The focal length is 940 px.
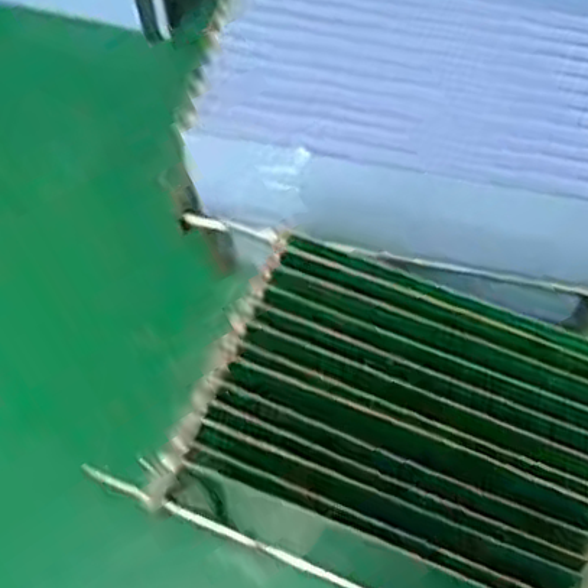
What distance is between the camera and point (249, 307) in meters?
1.22

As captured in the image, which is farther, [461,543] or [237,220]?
[237,220]

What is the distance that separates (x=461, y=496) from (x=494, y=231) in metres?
0.46

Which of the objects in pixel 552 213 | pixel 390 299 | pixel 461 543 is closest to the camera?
pixel 461 543

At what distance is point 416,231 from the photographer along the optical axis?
4.756ft

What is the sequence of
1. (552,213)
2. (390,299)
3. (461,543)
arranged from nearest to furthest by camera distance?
1. (461,543)
2. (390,299)
3. (552,213)

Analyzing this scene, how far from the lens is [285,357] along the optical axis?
119.6cm

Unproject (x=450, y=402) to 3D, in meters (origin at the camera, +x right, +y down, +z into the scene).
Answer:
(0.193, 0.134, 1.163)

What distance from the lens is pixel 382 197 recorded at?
143.9 cm

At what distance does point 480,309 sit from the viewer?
1.21m

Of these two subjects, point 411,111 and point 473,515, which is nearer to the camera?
point 473,515

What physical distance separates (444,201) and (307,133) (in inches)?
9.09

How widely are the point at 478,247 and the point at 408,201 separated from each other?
129 mm

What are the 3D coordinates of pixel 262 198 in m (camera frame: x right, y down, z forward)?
(-0.049, -0.146, 1.447)

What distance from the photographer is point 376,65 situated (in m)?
1.37

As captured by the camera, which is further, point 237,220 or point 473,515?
point 237,220

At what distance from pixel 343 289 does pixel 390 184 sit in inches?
10.26

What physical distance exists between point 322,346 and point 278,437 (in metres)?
0.13

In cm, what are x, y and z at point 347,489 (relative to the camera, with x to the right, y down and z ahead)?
(6.4, 23.2, 113.1)

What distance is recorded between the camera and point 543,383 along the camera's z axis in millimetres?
1148

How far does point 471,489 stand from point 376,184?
515 mm

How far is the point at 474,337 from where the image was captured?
1.19m

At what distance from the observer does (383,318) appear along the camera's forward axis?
122.1 centimetres
